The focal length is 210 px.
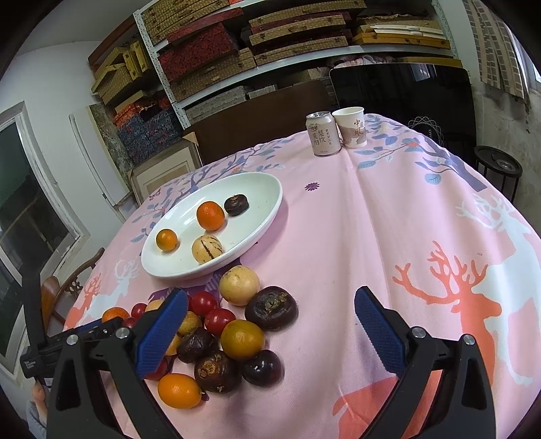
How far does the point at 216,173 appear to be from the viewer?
0.560m

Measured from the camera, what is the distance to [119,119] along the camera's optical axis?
1.124 metres

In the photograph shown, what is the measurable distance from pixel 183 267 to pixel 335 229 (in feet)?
0.707

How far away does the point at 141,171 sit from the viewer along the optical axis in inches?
49.17

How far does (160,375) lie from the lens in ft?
0.491

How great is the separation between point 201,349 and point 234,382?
1.59 inches

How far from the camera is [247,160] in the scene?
1.788 ft

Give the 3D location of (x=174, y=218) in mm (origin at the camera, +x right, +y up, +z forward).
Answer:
(-196, 25, 388)

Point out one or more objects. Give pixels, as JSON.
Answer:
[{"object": "white plate", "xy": [271, 206]}]

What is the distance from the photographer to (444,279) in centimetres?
13.4

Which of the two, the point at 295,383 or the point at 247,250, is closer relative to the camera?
the point at 295,383

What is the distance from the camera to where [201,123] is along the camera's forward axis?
3.580 ft

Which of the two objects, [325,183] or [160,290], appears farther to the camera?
[325,183]

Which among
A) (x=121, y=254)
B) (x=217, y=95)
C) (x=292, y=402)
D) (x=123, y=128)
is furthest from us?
(x=123, y=128)

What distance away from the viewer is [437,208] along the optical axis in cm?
19.5

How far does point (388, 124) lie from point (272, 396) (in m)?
0.595

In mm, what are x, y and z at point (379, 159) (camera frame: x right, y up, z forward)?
(198, 132, 330)

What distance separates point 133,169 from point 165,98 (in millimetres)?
587
